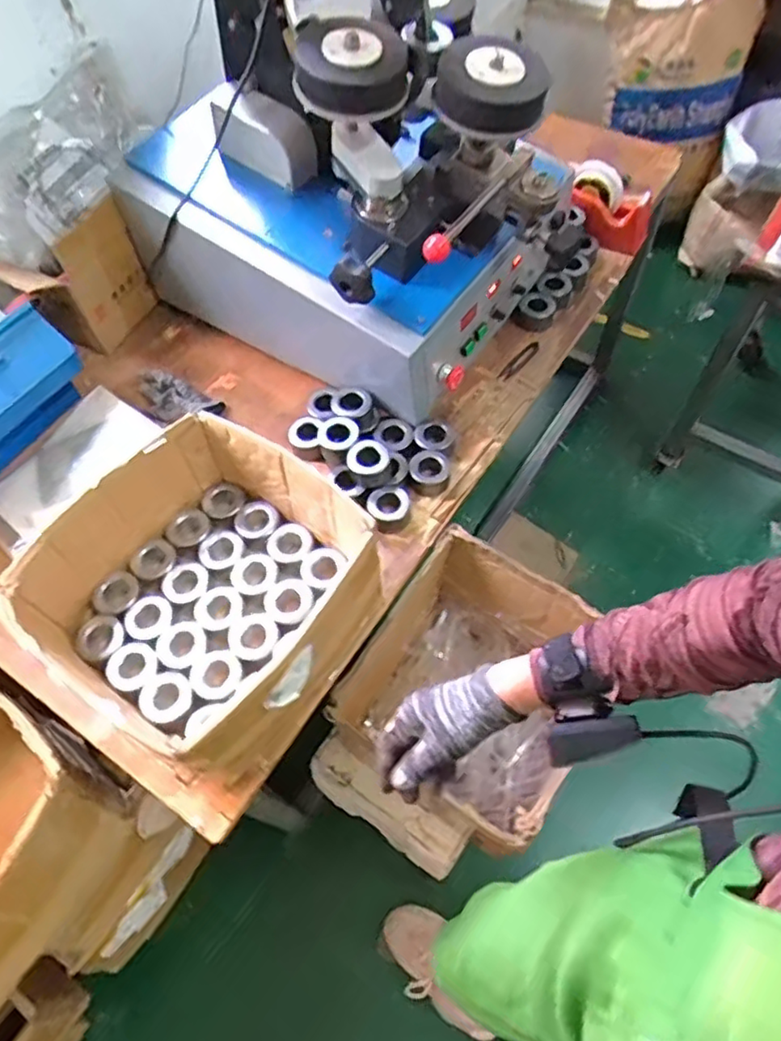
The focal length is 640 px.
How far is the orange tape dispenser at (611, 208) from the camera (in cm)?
118.9
